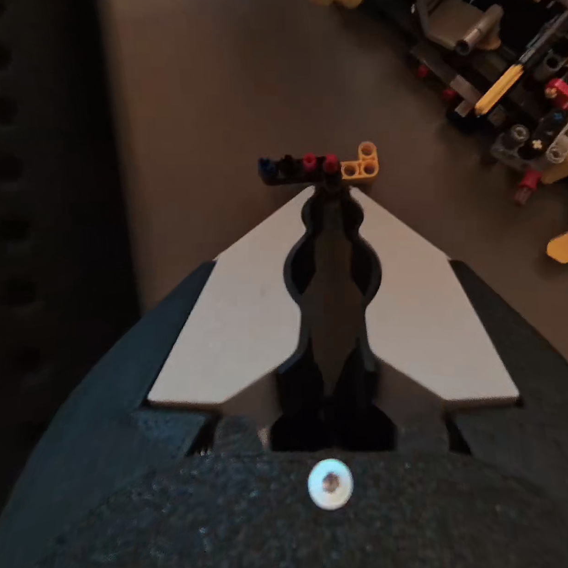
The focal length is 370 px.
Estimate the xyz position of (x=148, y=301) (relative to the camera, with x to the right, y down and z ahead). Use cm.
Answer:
(-5.1, 0.5, 15.6)

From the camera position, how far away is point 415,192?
0.153 meters

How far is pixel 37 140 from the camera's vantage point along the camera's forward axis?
0.140 m

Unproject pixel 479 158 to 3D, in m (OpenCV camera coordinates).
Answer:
(0.090, -0.058, 0.152)

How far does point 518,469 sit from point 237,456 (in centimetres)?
4.1

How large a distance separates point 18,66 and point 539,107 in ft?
0.684

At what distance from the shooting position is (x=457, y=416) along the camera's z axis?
0.062 metres

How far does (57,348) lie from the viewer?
13.7 cm

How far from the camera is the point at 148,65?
0.159 m

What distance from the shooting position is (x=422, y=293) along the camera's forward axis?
0.271ft

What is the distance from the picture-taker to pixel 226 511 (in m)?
0.054

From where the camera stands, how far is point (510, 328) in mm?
73

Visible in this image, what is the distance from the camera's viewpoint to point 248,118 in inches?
6.17

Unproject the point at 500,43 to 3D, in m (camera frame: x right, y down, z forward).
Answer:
(0.099, -0.110, 0.142)

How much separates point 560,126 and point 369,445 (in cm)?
14.6
